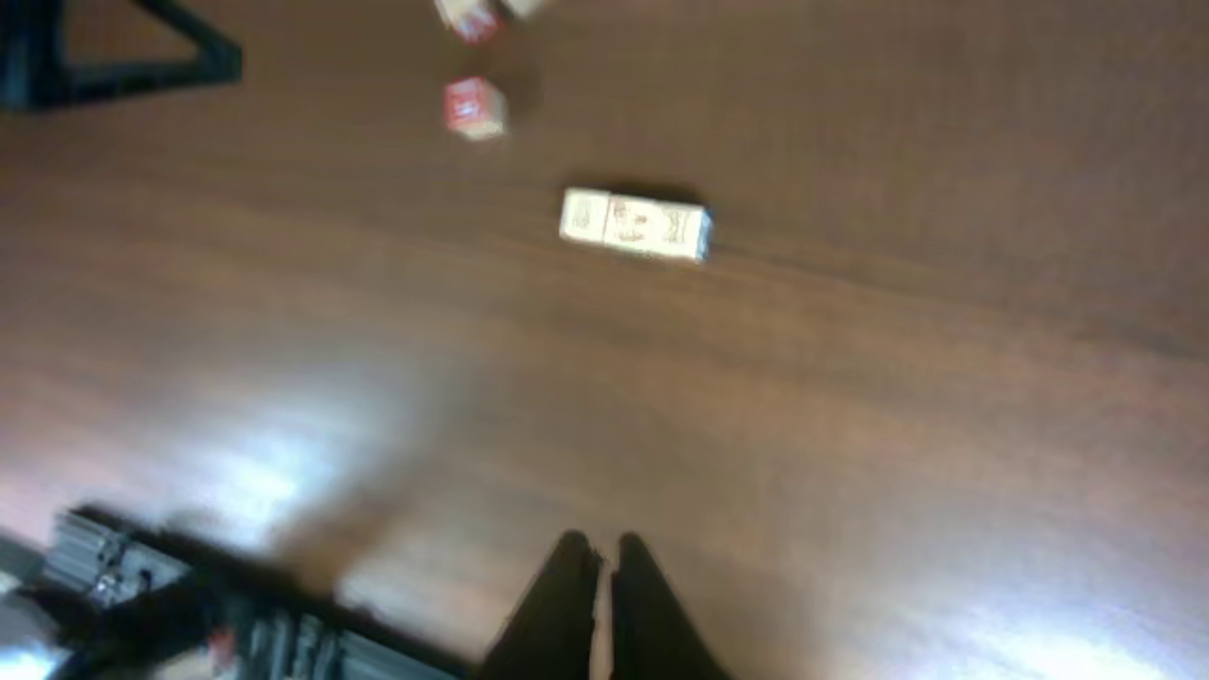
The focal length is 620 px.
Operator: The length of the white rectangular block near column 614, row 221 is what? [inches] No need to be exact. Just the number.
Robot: 4
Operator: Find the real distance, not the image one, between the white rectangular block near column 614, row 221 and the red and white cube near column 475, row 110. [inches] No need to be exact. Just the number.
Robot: 5
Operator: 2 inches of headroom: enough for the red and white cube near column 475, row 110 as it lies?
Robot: Yes.
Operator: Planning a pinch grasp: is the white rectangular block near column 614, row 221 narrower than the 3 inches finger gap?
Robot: Yes.
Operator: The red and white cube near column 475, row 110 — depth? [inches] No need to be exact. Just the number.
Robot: 17
